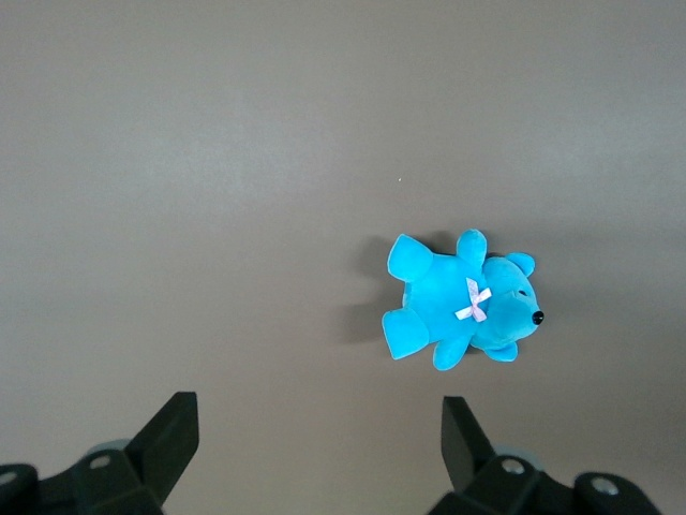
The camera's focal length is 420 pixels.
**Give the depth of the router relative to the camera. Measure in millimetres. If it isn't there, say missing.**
missing

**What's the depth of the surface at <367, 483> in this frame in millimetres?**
About 603 millimeters

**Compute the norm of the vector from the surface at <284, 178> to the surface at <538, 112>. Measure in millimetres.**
About 325 millimeters

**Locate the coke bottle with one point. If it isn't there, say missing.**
missing

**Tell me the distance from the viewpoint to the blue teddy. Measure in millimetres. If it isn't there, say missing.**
About 507 millimeters

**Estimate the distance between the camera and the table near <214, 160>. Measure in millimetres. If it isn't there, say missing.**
About 531 millimeters

